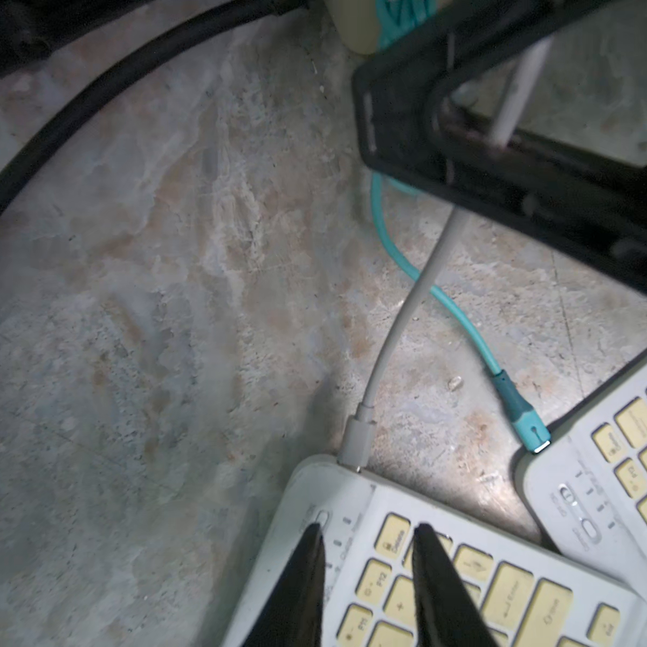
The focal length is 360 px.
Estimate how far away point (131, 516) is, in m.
0.139
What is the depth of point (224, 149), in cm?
14.3
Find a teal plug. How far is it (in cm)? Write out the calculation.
Pixel: (524, 419)
Endpoints: (494, 375), (543, 448)
Span in the image = √((543 - 494)² + (448 - 375)²) = 88 px
Actual span ≈ 3.4 cm
Depth = focal length × actual span / span in the image = 360 × 3.4 / 88 = 13.9 cm
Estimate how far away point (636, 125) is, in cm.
15.5
